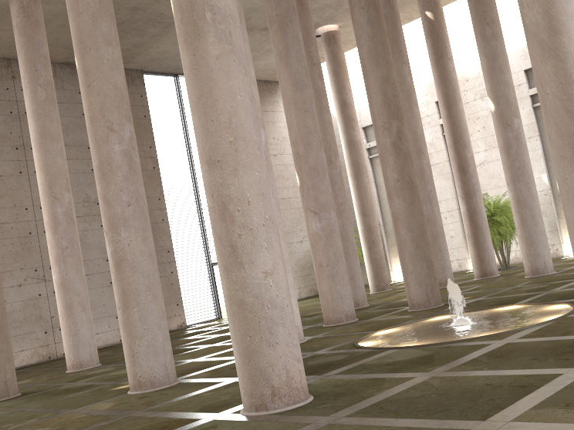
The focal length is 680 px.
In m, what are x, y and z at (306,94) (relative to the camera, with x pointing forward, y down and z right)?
(16.93, -3.00, 0.49)

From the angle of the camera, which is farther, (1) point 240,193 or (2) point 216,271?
(2) point 216,271

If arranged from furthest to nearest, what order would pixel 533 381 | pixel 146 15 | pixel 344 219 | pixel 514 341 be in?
pixel 146 15 → pixel 344 219 → pixel 514 341 → pixel 533 381

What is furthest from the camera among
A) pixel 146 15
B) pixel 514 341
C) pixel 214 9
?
pixel 146 15

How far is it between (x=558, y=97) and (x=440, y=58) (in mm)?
15914

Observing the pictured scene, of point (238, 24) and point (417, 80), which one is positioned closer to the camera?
point (238, 24)

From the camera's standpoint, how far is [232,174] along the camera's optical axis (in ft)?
26.4

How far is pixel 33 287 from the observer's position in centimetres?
2323

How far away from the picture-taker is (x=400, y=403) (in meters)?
7.05

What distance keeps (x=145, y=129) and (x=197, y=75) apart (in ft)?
65.0

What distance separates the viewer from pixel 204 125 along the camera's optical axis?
8170mm

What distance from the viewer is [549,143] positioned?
7947 millimetres

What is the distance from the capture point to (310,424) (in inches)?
272

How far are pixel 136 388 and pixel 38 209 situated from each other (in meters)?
14.1

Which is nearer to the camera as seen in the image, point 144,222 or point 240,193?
point 240,193

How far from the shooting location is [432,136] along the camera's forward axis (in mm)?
29342

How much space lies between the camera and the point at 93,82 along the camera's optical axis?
38.9 ft

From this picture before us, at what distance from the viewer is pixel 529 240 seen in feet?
63.5

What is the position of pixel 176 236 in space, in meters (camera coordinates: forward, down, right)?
(27.86, 0.89, -4.47)

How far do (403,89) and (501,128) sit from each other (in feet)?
12.9

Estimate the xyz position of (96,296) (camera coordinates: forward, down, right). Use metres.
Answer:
(24.72, 2.90, -6.78)

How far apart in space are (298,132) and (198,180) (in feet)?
41.5

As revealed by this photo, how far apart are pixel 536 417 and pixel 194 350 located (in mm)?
12387
